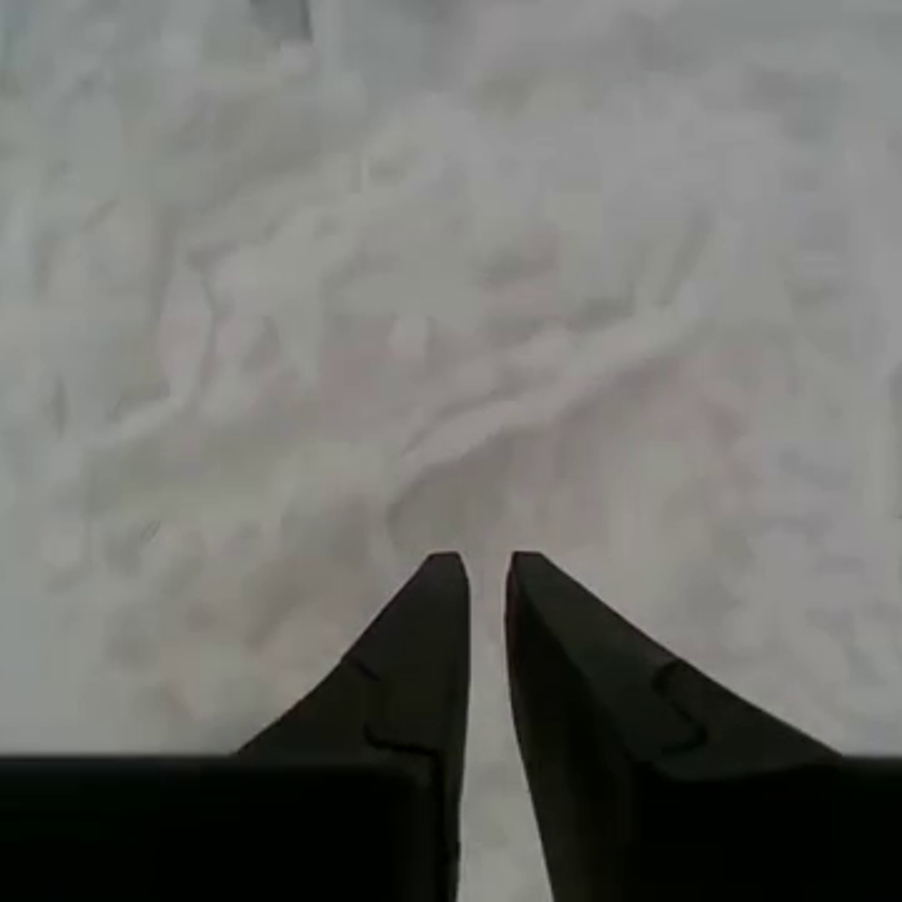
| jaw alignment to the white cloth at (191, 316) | Left by 65 mm; up by 17 mm. |
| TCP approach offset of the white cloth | 107 mm. |
